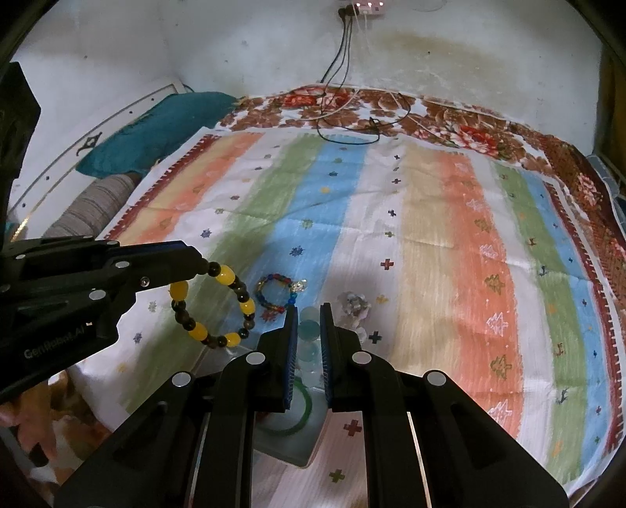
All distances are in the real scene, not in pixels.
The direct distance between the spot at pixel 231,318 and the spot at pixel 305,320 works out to 23 cm.
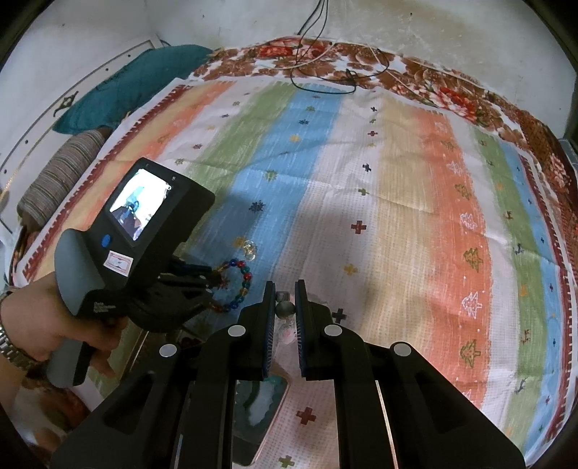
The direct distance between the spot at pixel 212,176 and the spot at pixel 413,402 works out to 37 cm.
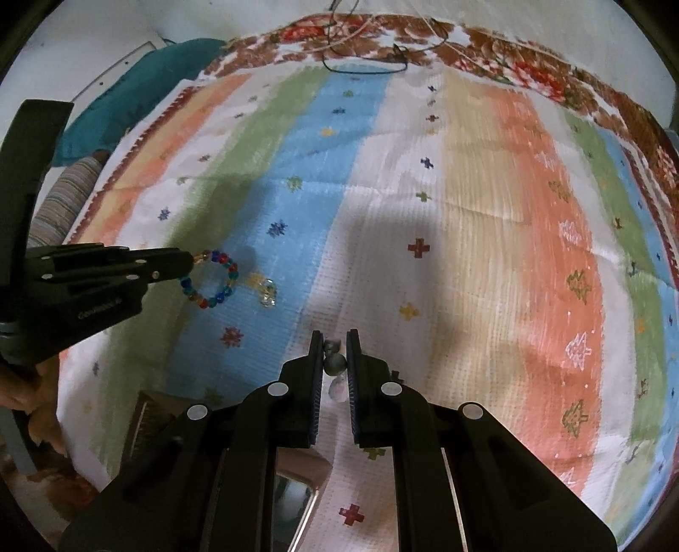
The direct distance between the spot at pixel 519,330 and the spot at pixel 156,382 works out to 34 cm.
